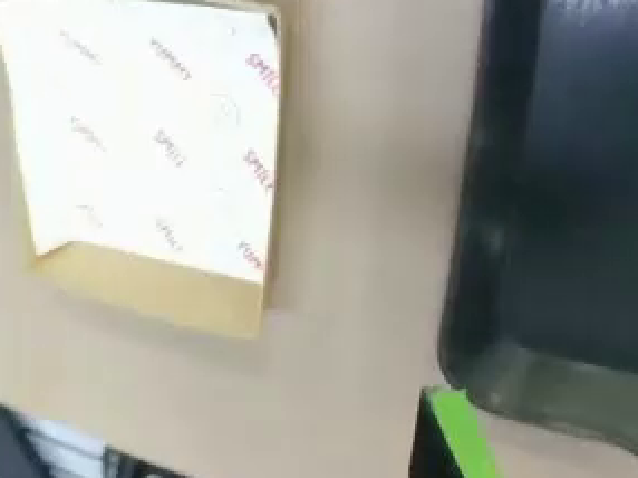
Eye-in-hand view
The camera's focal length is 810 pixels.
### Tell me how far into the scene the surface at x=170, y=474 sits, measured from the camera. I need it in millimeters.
around 625 mm

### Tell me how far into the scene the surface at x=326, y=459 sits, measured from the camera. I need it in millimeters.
around 398 mm

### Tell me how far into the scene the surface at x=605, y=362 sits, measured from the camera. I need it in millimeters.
around 327 mm

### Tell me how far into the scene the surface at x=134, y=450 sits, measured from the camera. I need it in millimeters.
around 440 mm

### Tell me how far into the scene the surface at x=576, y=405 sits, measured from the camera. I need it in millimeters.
around 326 mm

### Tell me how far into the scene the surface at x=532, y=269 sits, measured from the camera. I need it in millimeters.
around 325 mm

